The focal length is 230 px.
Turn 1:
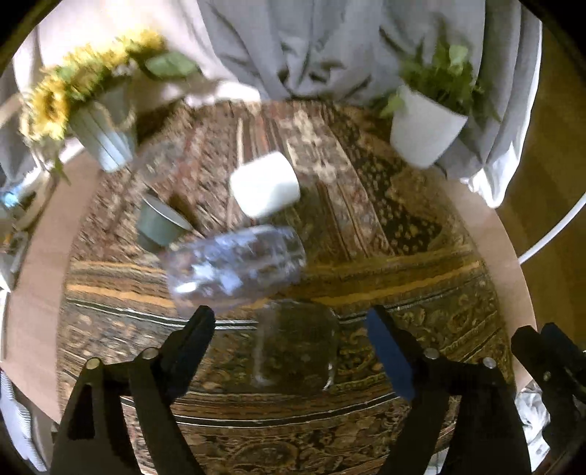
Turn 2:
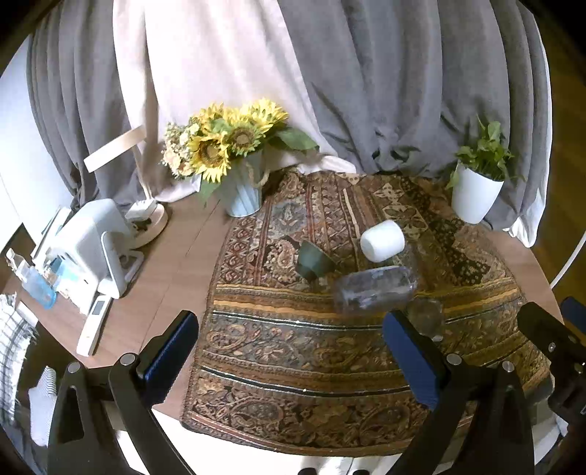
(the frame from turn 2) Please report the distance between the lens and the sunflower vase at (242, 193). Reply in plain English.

The scene depth at the sunflower vase at (242, 193) is 49.7 cm.

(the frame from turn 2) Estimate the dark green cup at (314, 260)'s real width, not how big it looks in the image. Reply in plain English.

The width across the dark green cup at (314, 260) works out to 6.1 cm.

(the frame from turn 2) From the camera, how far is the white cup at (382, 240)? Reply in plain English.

The white cup at (382, 240) is at a depth of 37.3 cm.

